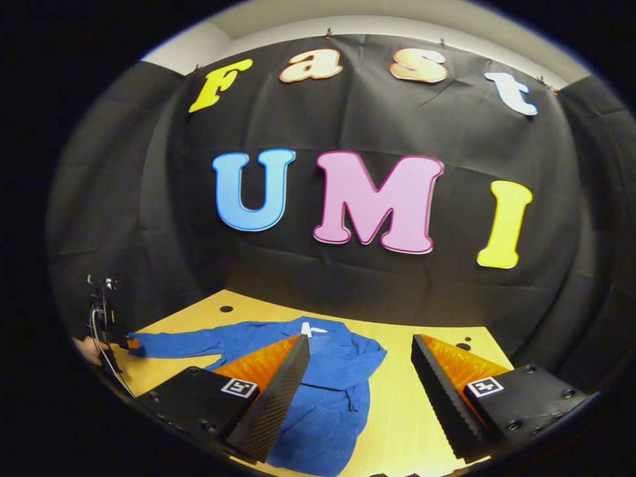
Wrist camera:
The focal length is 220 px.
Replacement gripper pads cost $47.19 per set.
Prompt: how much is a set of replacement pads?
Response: $47.19

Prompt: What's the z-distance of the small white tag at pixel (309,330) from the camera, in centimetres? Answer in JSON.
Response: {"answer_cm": 63.5}

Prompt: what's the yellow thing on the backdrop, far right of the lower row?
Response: a letter I

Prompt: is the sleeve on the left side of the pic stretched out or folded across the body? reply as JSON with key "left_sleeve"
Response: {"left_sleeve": "stretched out"}

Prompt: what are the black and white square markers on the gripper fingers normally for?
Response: They let a camera detect and track the position of the fingers.

